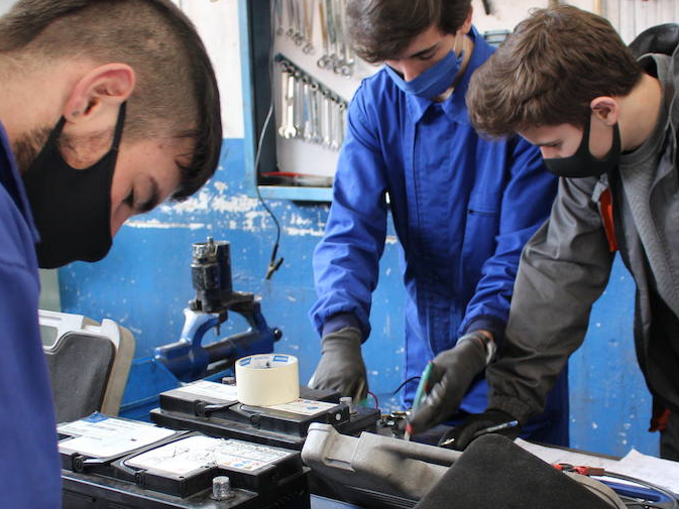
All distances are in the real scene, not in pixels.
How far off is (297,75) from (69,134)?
2822 mm

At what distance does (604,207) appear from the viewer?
67.9 inches

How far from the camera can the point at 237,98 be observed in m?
3.88

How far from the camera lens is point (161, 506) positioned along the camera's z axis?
3.70ft

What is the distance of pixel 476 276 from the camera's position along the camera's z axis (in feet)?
6.70

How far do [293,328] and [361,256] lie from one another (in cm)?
171

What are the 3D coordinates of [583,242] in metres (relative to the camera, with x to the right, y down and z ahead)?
(0.44, -0.02, 1.78)

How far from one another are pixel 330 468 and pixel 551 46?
0.73 metres

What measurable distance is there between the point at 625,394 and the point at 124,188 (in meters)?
2.36

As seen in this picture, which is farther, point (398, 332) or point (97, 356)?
point (398, 332)

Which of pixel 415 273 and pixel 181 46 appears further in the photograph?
pixel 415 273

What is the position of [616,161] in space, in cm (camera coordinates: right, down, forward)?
(46, -15, 162)

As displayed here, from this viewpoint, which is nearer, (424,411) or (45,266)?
(45,266)

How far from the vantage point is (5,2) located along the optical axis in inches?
181

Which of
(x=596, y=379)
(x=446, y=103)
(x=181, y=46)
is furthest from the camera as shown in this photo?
(x=596, y=379)

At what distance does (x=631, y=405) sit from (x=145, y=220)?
2.15 meters

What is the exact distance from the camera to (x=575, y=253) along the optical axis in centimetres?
178

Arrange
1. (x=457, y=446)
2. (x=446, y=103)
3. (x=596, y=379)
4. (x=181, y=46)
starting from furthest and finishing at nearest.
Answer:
(x=596, y=379)
(x=446, y=103)
(x=457, y=446)
(x=181, y=46)

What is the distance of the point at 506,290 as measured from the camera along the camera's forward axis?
6.17 feet

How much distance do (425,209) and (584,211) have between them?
15.6 inches

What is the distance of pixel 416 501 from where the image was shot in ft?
3.83

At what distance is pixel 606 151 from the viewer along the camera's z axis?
159cm

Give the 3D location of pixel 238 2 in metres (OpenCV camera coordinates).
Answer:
(-0.35, -0.89, 3.60)
